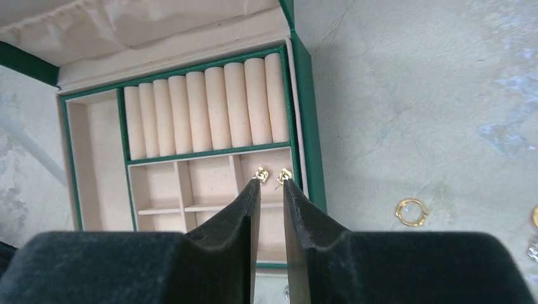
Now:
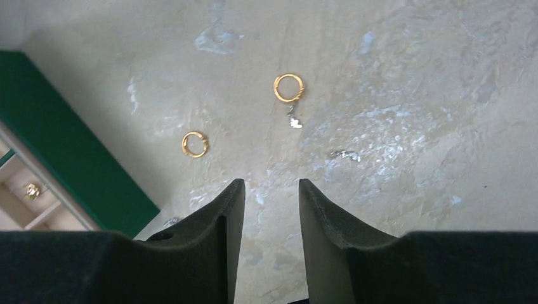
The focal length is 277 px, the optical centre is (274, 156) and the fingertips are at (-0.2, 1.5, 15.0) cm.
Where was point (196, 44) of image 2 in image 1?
[479, 130]
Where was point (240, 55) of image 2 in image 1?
[517, 162]
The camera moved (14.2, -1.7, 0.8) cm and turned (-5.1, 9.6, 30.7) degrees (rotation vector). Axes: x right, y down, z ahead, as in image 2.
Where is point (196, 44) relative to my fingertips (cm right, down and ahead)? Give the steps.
Same point in image 1: (479, 130)
Lens distortion: small
Without the rotation = (479, 130) rotated by (5.1, -9.6, -30.7) degrees = (377, 26)
Parallax in x = 377 - 196 = 181 px
Pixels from centre = 377 - 274 = 103 px
Depth = (focal length * move right - pixels from centre * move ahead) / parallax = (277 * 14.2 - 103 * 0.8) / 181 = (3933.4 - 82.4) / 181 = 3851 / 181 = 21.3 cm
Right of the camera ~ -6.0 cm
Down from the camera ~ -8.8 cm
From the fingertips = (right, down, depth) - fingertips = (-6.0, -8.8, 21.3) - (-0.2, 1.5, 15.0) = (-5.8, -10.3, 6.3) cm
Is that point where the fingertips would close? no
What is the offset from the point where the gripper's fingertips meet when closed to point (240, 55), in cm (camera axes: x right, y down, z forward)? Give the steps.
Same point in image 1: (517, 162)
Lens distortion: small
Without the rotation = (517, 162) rotated by (5.1, -9.6, -30.7) degrees = (417, 37)
Parallax in x = 417 - 240 = 177 px
Pixels from centre = 417 - 274 = 143 px
Depth = (focal length * move right - pixels from centre * move ahead) / parallax = (277 * 14.2 - 143 * 0.8) / 177 = (3933.4 - 114.4) / 177 = 3819 / 177 = 21.6 cm
Right of the camera = (x - centre x) * depth / focal length = (240 - 274) * 21.6 / 277 = -2.7 cm
Down from the camera = (y - centre y) * depth / focal length = (55 - 156) * 21.6 / 277 = -7.9 cm
From the fingertips = (right, down, depth) - fingertips = (-2.7, -7.9, 21.6) - (-0.2, 1.5, 15.0) = (-2.5, -9.4, 6.6) cm
Is that point where the fingertips would close? no
